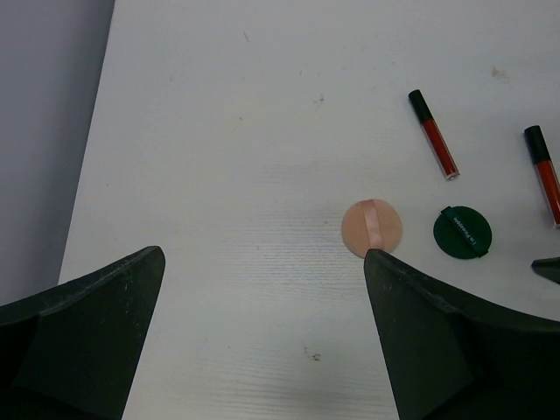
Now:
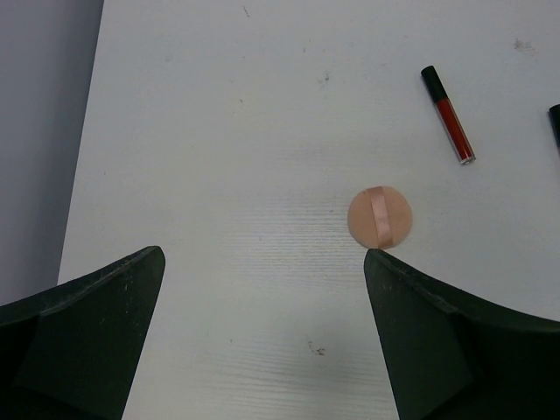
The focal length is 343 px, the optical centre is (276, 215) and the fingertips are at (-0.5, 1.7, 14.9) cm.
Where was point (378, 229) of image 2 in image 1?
[370, 239]
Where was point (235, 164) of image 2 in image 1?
[234, 177]
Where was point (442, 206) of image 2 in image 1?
[429, 218]
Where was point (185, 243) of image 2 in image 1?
[185, 252]
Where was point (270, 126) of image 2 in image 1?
[268, 142]
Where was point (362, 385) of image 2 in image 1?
[356, 389]
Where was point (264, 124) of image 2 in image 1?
[262, 141]
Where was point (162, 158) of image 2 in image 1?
[164, 171]
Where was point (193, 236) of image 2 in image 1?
[193, 246]
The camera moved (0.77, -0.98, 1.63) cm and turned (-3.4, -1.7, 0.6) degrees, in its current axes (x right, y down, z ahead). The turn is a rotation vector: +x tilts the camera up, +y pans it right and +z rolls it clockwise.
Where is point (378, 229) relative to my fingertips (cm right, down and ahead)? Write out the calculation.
Same point in image 1: (370, 239)
Lens distortion: small
Without the rotation = (370, 239) rotated by (3.4, 1.7, -0.6) degrees = (381, 218)
Disparity in y = 218 - 229 = -11 px
Pixels from centre = 218 - 215 = 3 px
Depth = (focal length * move down - pixels from centre * move ahead) / disparity = (343 * (-0.98) - 3 * 1.63) / (-11) = (-336.14 - 4.89) / (-11) = -341.03 / (-11) = 31.0 cm
Right of the camera = (x - centre x) * depth / focal length = (378 - 276) * 31.0 / 343 = 9.2 cm
Down from the camera = (y - centre y) * depth / focal length = (229 - 215) * 31.0 / 343 = 1.3 cm
Offset = (right, down, depth) - fingertips = (9.2, 1.3, 31.0) - (-0.5, 1.7, 14.9) = (9.7, -0.4, 16.1) cm
Between the fingers? no
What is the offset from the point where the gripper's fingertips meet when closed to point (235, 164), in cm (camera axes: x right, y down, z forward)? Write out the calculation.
Same point in image 1: (234, 177)
Lens distortion: small
Without the rotation = (234, 177) rotated by (3.4, 1.7, -0.6) degrees = (243, 157)
Disparity in x = 243 - 235 = 8 px, too small to triangulate
Depth ≈ 35.8 cm
Right of the camera = (x - centre x) * depth / focal length = (235 - 276) * 35.8 / 343 = -4.3 cm
Down from the camera = (y - centre y) * depth / focal length = (164 - 215) * 35.8 / 343 = -5.3 cm
Offset = (right, down, depth) - fingertips = (-4.3, -5.3, 35.8) - (-0.5, 1.7, 14.9) = (-3.8, -7.0, 20.9) cm
Between the fingers? no
